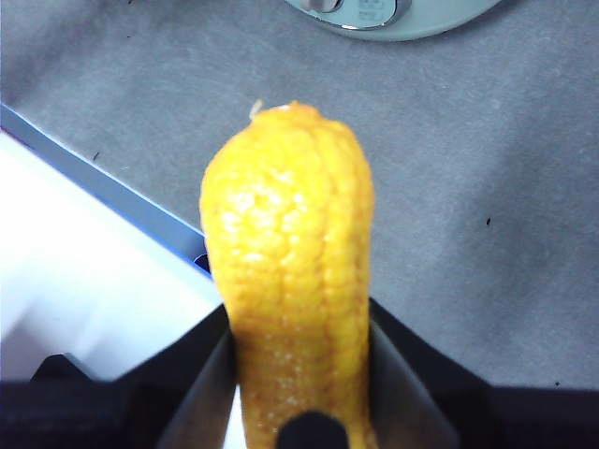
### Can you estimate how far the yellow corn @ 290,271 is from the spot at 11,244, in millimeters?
About 408 millimeters

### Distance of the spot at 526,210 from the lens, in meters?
About 0.325 meters

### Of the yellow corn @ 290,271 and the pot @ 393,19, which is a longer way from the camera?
The pot

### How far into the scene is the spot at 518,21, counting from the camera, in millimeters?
About 349 millimeters

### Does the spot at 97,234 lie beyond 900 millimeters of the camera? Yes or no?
No

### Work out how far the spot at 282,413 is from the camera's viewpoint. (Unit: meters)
About 0.101 meters

